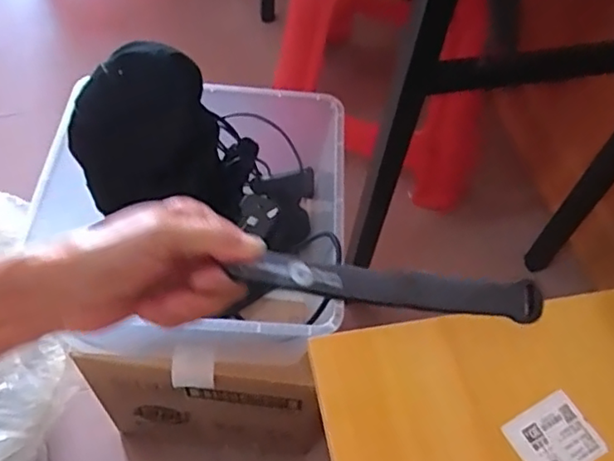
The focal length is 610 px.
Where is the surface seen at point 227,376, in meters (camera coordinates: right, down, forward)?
(-0.086, 0.159, 0.657)

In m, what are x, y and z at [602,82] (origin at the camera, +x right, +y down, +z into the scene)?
(0.479, -0.240, 0.982)

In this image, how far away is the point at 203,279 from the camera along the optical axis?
30.9 centimetres

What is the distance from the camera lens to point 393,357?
437 mm

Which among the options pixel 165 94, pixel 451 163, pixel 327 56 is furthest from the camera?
pixel 327 56

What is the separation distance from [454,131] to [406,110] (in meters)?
0.468

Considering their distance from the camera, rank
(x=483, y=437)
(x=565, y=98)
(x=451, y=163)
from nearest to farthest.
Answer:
(x=483, y=437) → (x=565, y=98) → (x=451, y=163)

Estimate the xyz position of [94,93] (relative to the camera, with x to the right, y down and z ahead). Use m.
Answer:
(-0.221, -0.143, 0.631)

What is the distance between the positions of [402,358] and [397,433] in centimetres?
5.2

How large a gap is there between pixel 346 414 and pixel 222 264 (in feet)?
0.564

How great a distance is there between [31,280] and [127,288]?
44mm

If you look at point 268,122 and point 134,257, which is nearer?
point 134,257

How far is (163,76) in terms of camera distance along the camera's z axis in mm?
644

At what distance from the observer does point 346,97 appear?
1.401m

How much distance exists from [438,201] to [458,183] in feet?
0.166

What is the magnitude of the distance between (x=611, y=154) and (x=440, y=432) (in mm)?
579

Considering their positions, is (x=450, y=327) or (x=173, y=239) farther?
(x=450, y=327)

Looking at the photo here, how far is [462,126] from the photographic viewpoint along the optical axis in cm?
107.2

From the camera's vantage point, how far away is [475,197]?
1126 mm

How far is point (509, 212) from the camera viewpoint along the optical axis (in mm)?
1117

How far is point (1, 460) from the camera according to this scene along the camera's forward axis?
59.7cm

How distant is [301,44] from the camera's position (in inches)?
37.45

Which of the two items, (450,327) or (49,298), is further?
(450,327)
